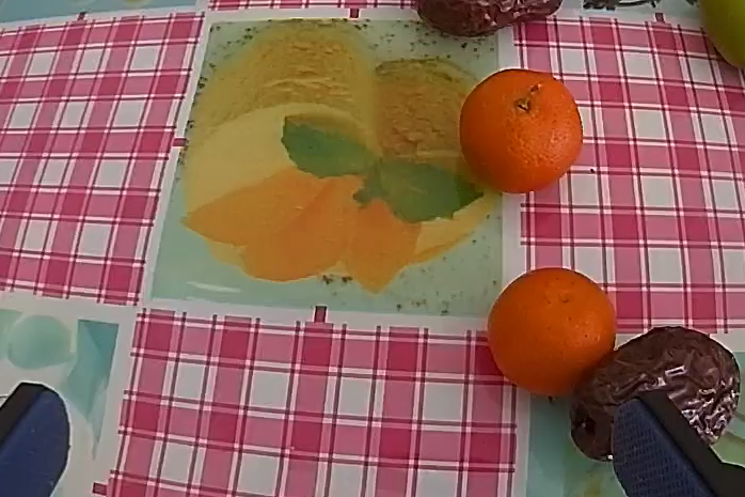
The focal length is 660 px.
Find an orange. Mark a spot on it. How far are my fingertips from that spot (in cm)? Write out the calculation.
Where the fingertips would meet: at (333, 367), depth ≈ 13.1 cm
Orange: at (522, 131), depth ≈ 18.5 cm
Ahead = object depth - fingertip depth = 18.5 - 13.1 = 5.4 cm
Right of the fingertips ≈ 5.5 cm
Down from the fingertips ≈ -5.3 cm
Straight-line distance = √(ahead² + right² + down²) = √(5.4² + 5.5² + (-5.3)²) = 9.4 cm
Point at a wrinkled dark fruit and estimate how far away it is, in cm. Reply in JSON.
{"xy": [682, 362], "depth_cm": 14.8}
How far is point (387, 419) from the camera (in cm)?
18.2
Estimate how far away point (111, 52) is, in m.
0.257
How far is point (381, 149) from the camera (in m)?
0.221
